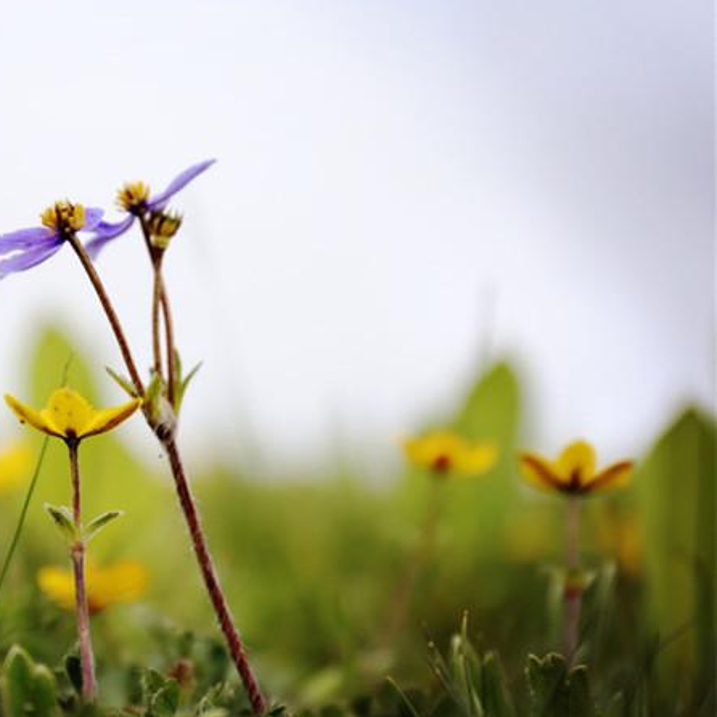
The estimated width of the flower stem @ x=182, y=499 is 3 mm.
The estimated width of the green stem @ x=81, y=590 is 2 mm.
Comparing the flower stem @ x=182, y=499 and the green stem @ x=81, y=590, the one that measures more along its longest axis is the flower stem.
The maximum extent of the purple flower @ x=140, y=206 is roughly 29 mm.
